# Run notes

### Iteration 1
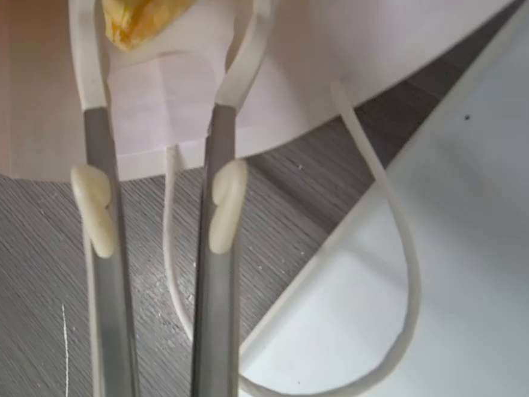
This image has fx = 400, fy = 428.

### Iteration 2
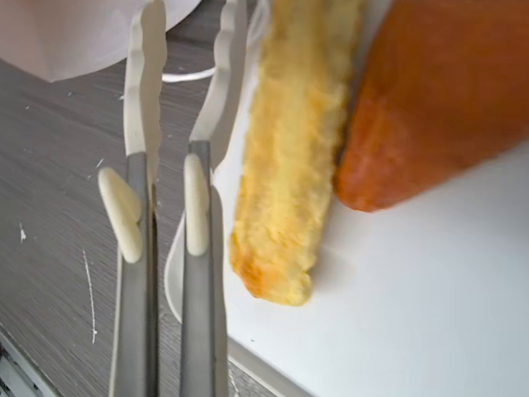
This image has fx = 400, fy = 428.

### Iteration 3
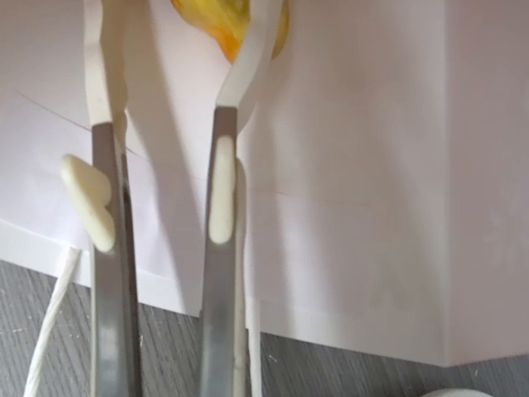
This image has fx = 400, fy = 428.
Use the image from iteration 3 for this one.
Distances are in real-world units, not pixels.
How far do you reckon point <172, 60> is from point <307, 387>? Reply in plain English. It's about 142 mm.
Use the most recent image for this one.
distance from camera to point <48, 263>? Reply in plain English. 143 mm, roughly.
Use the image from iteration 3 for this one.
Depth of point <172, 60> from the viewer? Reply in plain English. Close to 170 mm.
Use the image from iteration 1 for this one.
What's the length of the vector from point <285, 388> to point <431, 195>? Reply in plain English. ~103 mm
